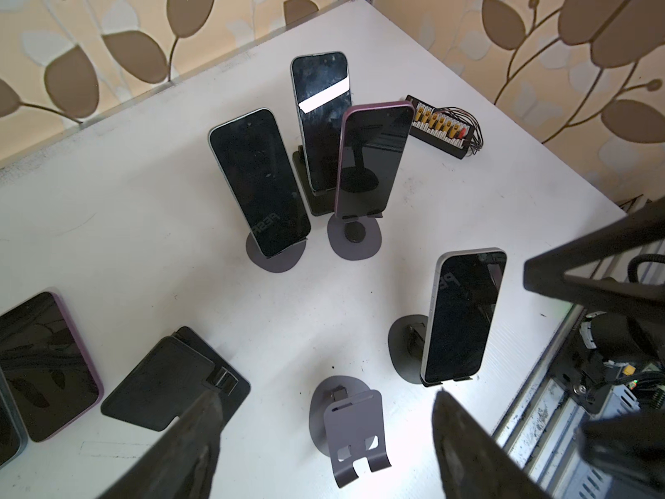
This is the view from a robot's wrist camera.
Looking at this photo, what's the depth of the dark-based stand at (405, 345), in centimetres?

37.6 cm.

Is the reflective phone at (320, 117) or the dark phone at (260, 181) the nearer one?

The dark phone.

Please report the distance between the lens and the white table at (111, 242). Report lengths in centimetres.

37.7 cm.

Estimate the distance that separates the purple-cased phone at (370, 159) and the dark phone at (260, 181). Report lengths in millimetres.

121 mm.

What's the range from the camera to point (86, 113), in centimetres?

45.1 cm.

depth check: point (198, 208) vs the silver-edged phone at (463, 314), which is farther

Point (198, 208).

